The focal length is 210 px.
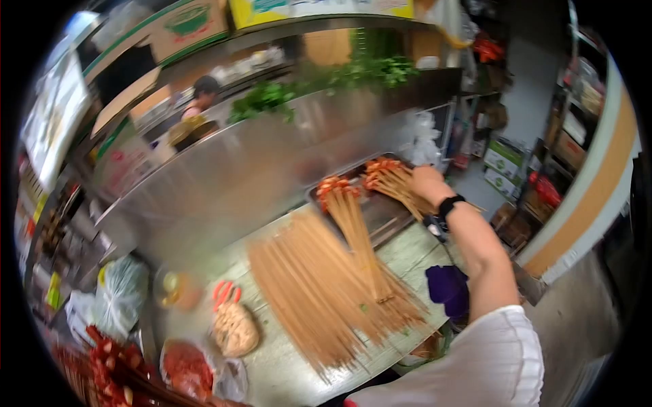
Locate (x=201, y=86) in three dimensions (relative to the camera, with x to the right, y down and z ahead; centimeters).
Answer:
(-94.3, -87.8, 111.9)

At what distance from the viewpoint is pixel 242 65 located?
162.6cm

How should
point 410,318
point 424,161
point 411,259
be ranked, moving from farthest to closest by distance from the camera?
point 424,161 > point 411,259 > point 410,318

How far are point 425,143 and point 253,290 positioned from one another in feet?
2.795

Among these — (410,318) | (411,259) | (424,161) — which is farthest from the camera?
(424,161)

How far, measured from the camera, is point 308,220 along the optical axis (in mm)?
605

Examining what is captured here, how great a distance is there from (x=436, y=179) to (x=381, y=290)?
26.9 centimetres

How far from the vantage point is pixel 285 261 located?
549 millimetres

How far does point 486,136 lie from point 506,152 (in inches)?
13.47

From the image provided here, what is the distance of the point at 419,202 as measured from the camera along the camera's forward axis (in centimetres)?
55.5

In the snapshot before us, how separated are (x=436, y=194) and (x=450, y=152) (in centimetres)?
110.1

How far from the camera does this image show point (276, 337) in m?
0.419

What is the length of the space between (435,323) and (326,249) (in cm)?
34.2

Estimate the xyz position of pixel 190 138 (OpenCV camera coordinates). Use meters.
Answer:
(-0.395, -0.193, 0.471)

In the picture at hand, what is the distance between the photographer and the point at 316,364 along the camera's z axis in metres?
0.365

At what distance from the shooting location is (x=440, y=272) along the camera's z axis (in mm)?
437

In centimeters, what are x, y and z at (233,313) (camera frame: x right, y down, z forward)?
(-25.0, 27.8, 44.6)

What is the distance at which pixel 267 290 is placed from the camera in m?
0.502

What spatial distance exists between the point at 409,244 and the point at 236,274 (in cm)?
50.6

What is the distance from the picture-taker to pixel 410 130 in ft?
2.644

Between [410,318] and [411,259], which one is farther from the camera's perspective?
[411,259]
